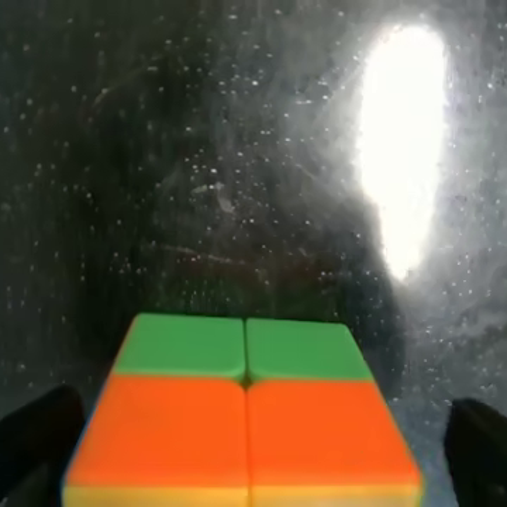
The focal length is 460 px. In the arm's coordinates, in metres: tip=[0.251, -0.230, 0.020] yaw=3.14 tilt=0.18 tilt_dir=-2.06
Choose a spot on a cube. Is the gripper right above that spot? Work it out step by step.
Cube: pixel (296, 349)
Spot straight below the gripper: (266, 348)
Offset right in the image ≈ 0.006 m
Offset up in the image ≈ 0.009 m
Image right, in the arm's axes = (cos(yaw), sin(yaw)) = (cos(3.14), sin(3.14)) = (-1.000, 0.002)
Image up, in the arm's axes = (-sin(yaw), cos(yaw)) = (-0.002, -1.000)
Move = offset right × image right + offset up × image up = 0.006 × (-1.000, 0.002) + 0.009 × (-0.002, -1.000) = (-0.006, -0.009) m
New position = tip + move = (0.251, -0.230) + (-0.006, -0.009) = (0.245, -0.239) m
Distance to move = √((-0.006)² + (-0.009)²) = 0.011 m
Lined up (within 0.02 m)? 0.011 < 0.02, so yes
